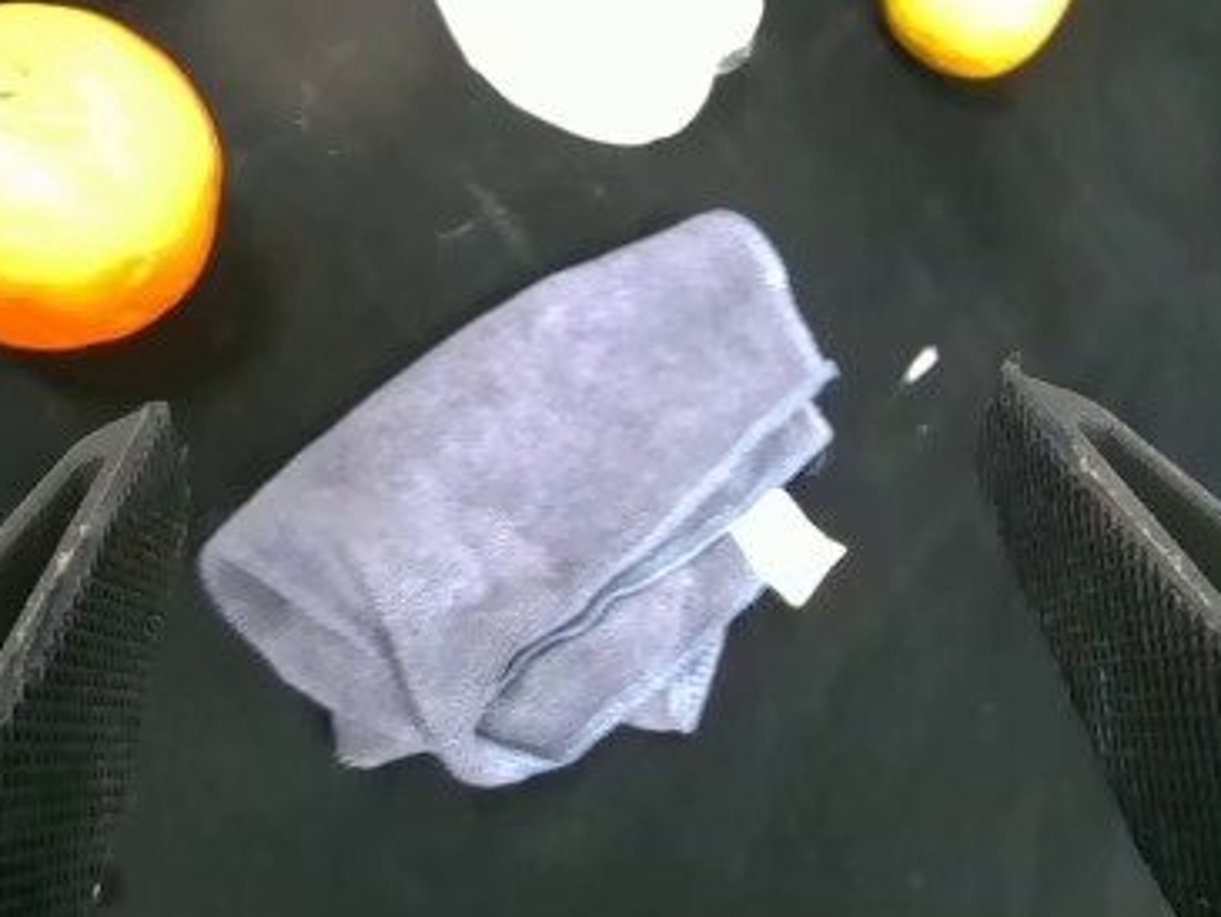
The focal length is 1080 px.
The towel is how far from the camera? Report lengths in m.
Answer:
0.277m
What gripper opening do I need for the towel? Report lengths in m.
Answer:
0.119m
